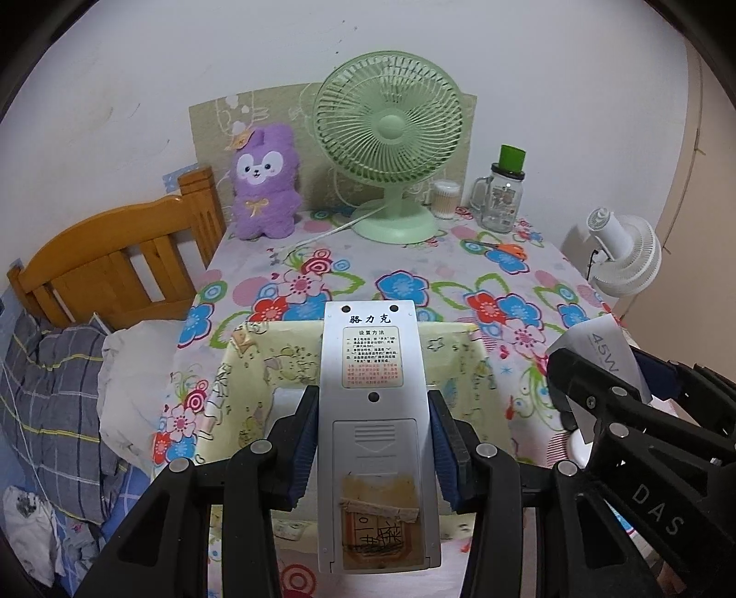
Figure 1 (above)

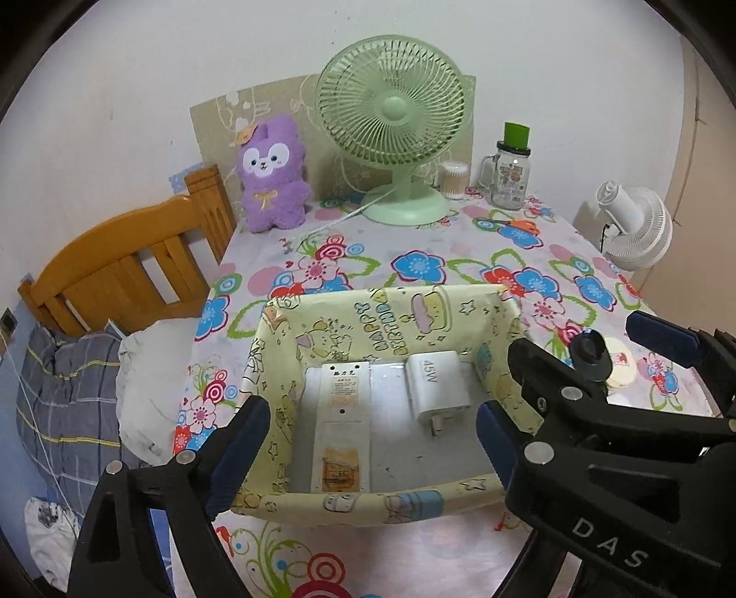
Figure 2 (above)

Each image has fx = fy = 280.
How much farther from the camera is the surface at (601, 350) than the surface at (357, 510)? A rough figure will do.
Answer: Close to 5 inches.
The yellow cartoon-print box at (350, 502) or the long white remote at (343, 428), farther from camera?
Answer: The long white remote is further.
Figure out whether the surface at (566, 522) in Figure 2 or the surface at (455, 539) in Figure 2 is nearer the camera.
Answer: The nearer one is the surface at (566, 522) in Figure 2.
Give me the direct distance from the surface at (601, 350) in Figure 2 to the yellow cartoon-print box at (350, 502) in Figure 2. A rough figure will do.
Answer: 12 inches
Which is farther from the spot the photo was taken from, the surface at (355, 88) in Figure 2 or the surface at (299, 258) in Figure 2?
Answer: The farther one is the surface at (299, 258) in Figure 2.
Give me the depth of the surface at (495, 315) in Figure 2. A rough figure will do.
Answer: Depth: 9 inches.
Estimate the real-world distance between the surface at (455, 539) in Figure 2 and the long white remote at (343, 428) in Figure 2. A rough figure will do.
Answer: About 5 inches, straight-line.
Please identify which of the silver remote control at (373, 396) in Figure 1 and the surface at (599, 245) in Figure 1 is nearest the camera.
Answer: The silver remote control at (373, 396) in Figure 1, by the look of it.
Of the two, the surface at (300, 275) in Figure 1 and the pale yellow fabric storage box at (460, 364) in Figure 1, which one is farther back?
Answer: the surface at (300, 275) in Figure 1
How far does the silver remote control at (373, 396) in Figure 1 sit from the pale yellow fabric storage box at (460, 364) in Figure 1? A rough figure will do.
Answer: Close to 6 inches.
